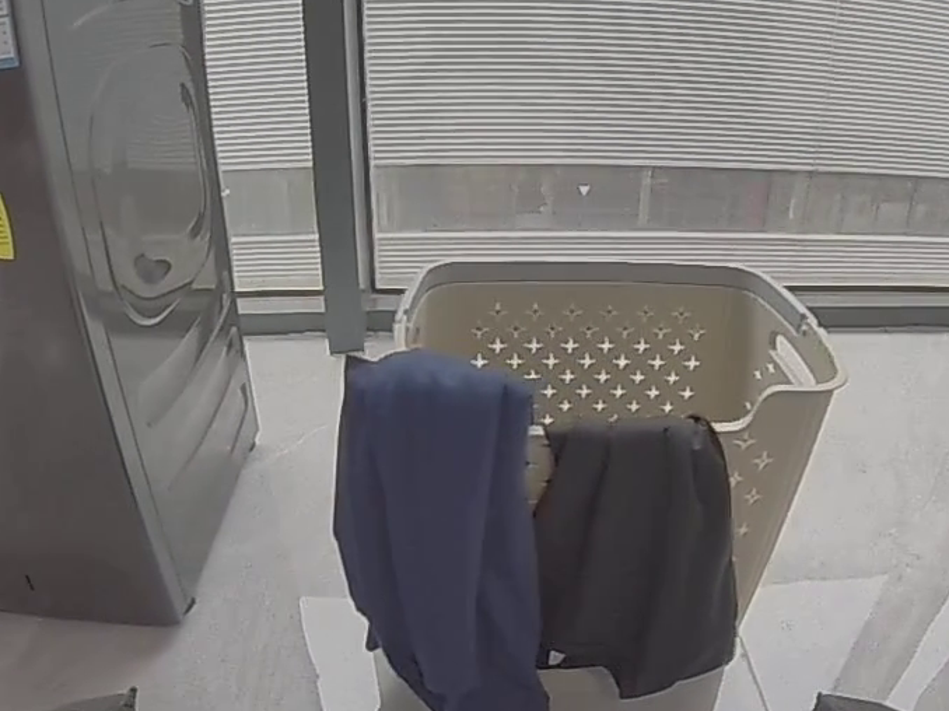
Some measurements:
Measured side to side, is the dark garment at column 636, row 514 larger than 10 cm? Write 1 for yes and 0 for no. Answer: 1
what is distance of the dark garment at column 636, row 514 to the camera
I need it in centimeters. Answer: 55.8 cm
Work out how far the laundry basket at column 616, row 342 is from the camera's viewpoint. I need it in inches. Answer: 31.4 in
